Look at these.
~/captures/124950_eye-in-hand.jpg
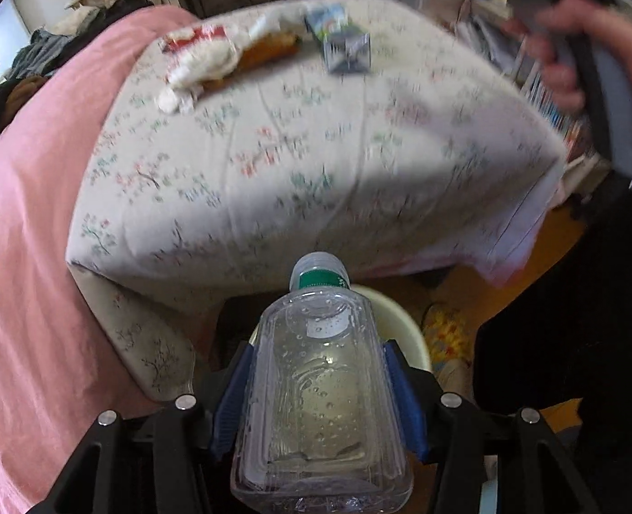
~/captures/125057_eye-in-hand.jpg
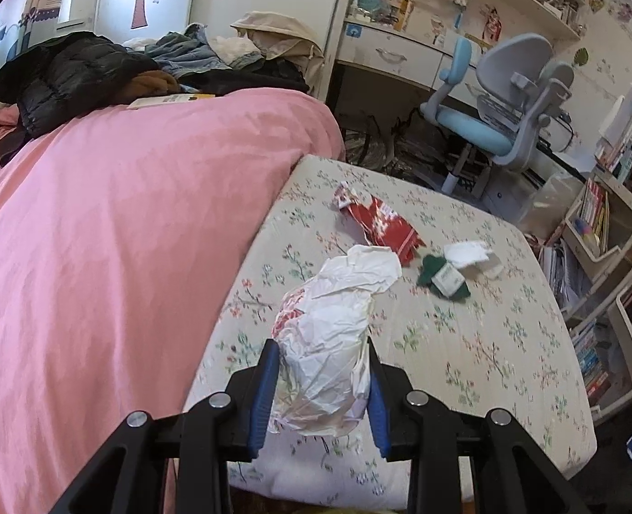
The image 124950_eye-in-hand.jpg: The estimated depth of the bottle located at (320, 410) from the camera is 8.3 cm.
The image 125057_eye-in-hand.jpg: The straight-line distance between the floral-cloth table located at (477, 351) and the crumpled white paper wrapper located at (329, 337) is 24.9 cm.
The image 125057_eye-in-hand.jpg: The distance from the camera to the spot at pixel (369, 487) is 14.9 cm.
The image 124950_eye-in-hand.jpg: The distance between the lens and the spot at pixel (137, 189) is 18.4 cm.
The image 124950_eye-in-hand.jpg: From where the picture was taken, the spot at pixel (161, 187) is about 18.2 cm away.
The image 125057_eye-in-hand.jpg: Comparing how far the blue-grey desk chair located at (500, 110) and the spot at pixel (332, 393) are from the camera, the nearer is the spot at pixel (332, 393).
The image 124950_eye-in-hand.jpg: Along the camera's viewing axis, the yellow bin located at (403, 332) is 31.3 cm out.
